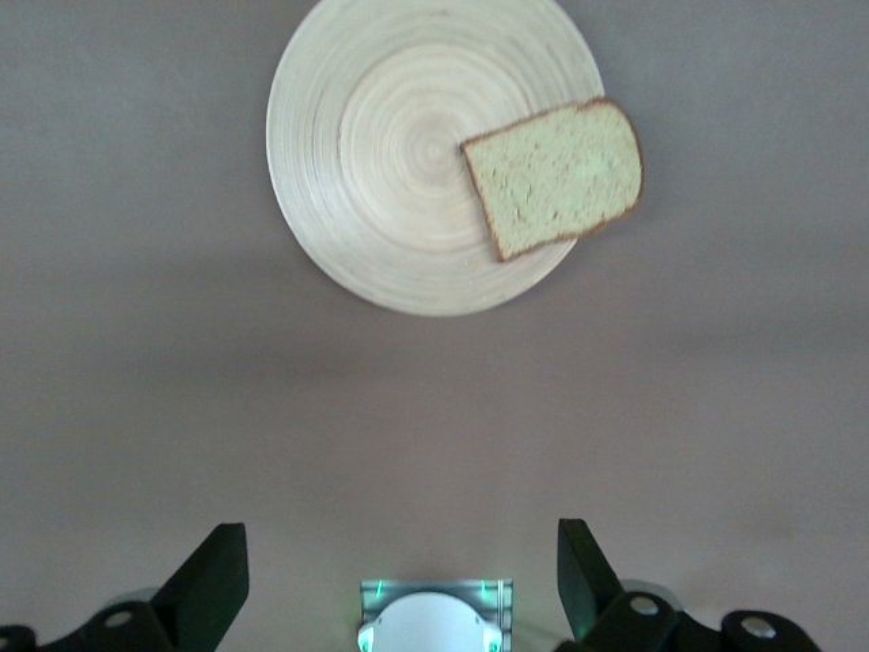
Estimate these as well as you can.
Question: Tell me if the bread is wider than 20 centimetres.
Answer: no

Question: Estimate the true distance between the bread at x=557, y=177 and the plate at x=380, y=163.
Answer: roughly 16.5 centimetres

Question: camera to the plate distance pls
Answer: roughly 49.7 centimetres

